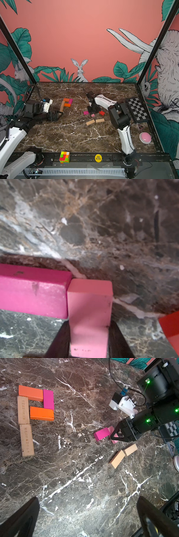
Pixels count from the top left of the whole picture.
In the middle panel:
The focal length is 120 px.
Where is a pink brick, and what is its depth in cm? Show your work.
Position in the image: (89, 309)
Edges: (68, 317), (110, 320)
Span in the image = sqrt((110 - 68)**2 + (320 - 317)**2) = 42 px
Real span ~ 2.9 cm
Depth = focal length * real span / span in the image = 120 * 2.9 / 42 = 8.3 cm
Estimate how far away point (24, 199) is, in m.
0.072
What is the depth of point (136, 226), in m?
0.070
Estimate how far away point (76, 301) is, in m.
0.078
